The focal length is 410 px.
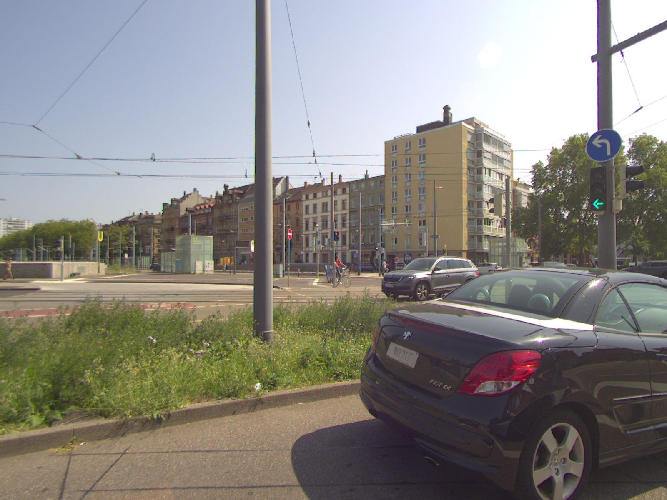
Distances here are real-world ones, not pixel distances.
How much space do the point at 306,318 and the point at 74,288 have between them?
18151 millimetres

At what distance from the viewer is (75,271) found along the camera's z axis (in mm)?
39083

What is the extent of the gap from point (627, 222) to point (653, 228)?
3251 mm

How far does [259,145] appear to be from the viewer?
6077 mm

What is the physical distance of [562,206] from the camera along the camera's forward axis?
195 ft

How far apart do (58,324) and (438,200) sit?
214 ft

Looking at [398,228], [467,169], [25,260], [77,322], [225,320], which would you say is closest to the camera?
[77,322]

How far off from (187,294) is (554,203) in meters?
57.4

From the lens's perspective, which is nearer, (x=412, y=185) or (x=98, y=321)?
(x=98, y=321)

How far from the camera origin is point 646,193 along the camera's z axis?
200 feet

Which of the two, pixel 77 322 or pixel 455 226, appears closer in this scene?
pixel 77 322

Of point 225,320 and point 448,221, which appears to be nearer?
point 225,320

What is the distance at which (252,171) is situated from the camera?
6060mm

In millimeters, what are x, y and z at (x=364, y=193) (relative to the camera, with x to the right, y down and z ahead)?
(5910, -10353, 78738)

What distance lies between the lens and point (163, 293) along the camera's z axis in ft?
57.1

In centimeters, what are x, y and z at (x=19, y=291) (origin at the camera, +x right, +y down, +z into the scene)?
(-1382, 176, 1871)

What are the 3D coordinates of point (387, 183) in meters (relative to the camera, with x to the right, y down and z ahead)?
(9.84, -11.55, 74.61)

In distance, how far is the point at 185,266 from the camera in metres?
47.0

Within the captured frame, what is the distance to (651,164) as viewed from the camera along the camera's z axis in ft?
181

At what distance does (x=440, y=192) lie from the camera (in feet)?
219

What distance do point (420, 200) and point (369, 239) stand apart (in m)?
12.9

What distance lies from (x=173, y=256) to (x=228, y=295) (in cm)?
3551

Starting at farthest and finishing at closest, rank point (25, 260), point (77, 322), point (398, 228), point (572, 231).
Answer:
point (398, 228) → point (572, 231) → point (25, 260) → point (77, 322)
